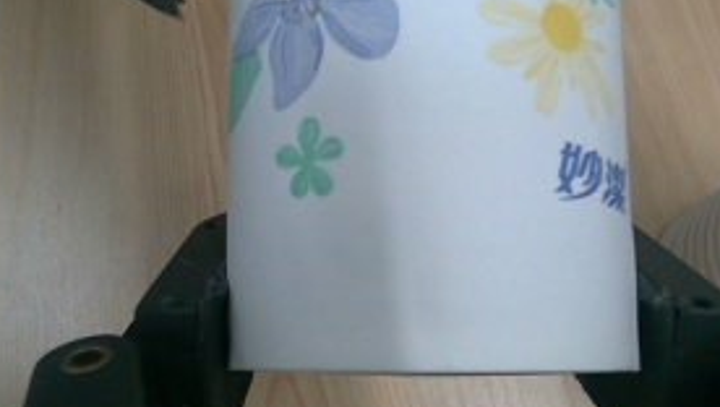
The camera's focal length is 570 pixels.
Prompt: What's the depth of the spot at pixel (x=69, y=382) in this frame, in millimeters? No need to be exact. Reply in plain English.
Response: I'd say 61 mm.

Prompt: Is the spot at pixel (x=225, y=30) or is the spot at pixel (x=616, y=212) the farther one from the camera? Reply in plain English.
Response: Probably the spot at pixel (x=225, y=30).

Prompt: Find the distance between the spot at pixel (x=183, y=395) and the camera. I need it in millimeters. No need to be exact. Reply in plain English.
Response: Maybe 68 mm.

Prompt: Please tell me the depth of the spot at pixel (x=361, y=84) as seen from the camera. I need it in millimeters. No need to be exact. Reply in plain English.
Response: 65 mm from the camera.

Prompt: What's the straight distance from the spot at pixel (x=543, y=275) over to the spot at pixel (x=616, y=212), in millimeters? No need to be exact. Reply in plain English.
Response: Roughly 15 mm.

